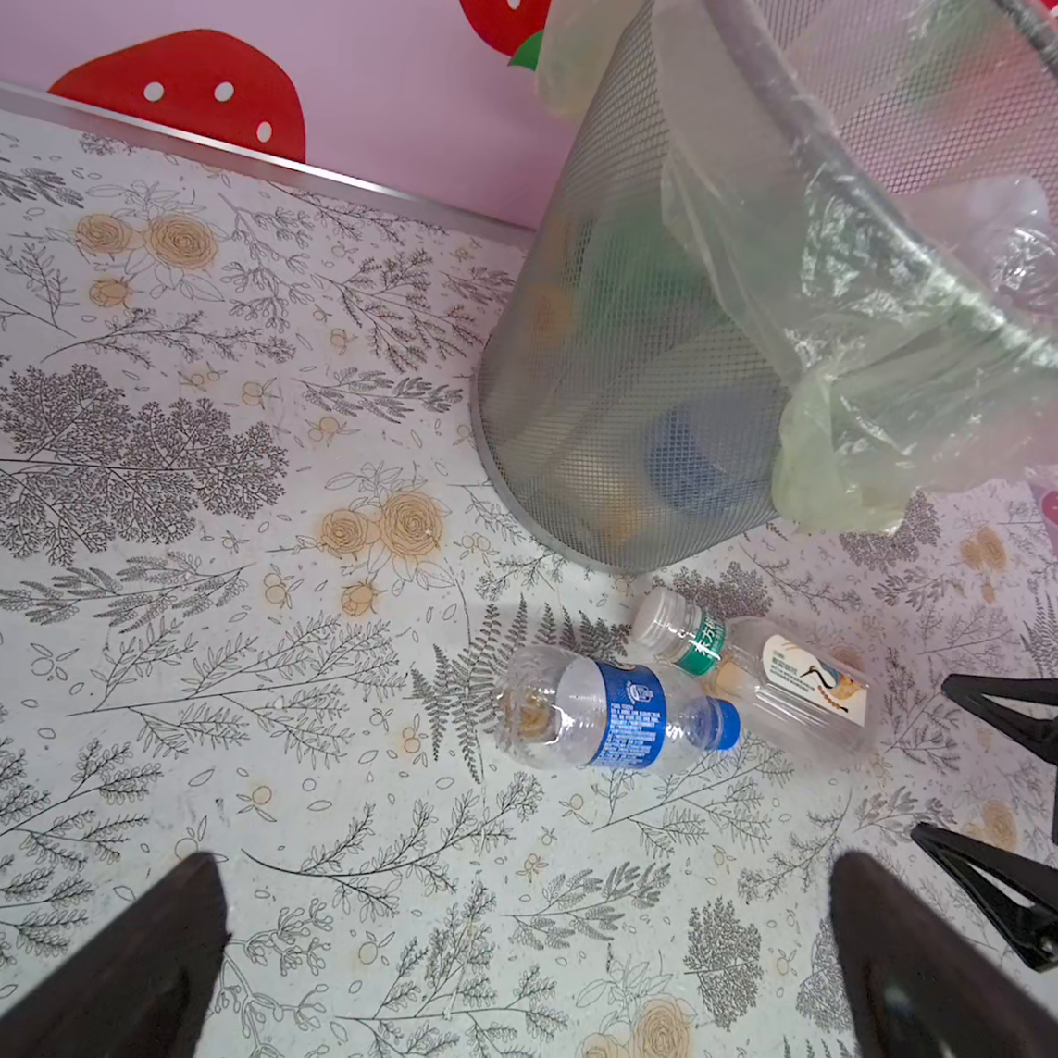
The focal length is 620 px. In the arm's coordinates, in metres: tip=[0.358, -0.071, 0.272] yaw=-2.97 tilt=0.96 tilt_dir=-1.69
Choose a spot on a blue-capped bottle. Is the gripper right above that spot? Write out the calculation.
Blue-capped bottle: pixel (580, 713)
Going straight down, the gripper lands at: (330, 858)
Offset right in the picture ≈ 0.114 m
Offset up in the picture ≈ 0.064 m
Picture right, in the arm's axes = (cos(yaw), sin(yaw)) = (cos(-2.97), sin(-2.97)) = (-0.985, -0.171)
Picture up, in the arm's axes = (-sin(yaw), cos(yaw)) = (0.171, -0.985)
Move = offset right × picture right + offset up × picture up = 0.114 × (-0.985, -0.171) + 0.064 × (0.171, -0.985) = (-0.101, -0.083) m
Target = tip + move = (0.358, -0.071) + (-0.101, -0.083) = (0.257, -0.154) m
Distance to move = √((-0.101)² + (-0.083)²) = 0.131 m
Lined up (within 0.02 m)? 0.131 ≥ 0.02, so no
